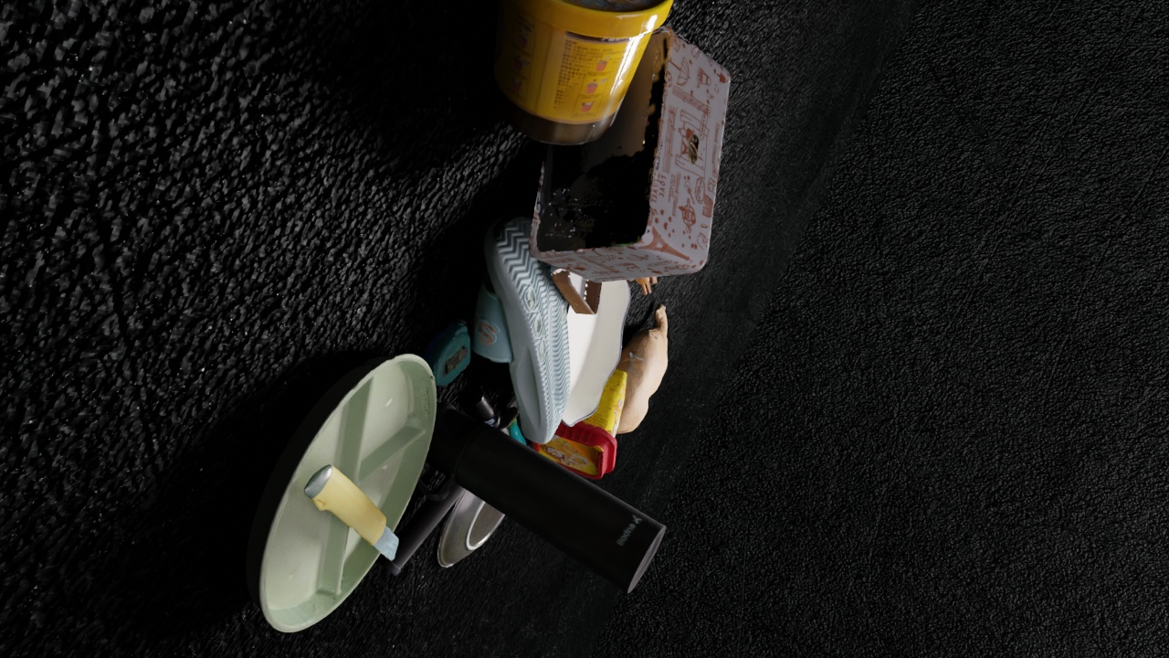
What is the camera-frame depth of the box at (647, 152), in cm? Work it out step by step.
Opposite edges: (654, 32), (654, 283)
Actual span across the line of sight ~ 21.6 cm
Apparent span = 283 - 32 = 251 px
Focal length ~ 840 px
Distance from the camera = focal length * actual span / apparent span = 840 * 21.6 / 251 = 72.3 cm
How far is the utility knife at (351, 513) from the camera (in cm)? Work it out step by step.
Opposite edges: (311, 476), (397, 547)
Actual span across the line of sight ~ 8.6 cm
Apparent span = sqrt((397 - 311)**2 + (547 - 476)**2) = 112 px
Distance from the camera = focal length * actual span / apparent span = 840 * 8.6 / 112 = 64.5 cm
